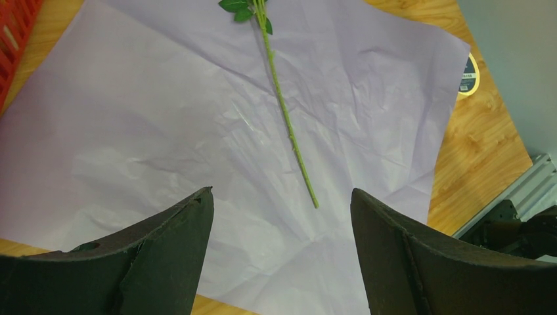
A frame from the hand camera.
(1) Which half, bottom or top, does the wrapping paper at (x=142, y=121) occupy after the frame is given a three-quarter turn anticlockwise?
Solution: top
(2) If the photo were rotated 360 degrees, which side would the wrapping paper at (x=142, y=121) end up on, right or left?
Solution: left
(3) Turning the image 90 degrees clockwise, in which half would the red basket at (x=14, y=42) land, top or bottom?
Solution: top
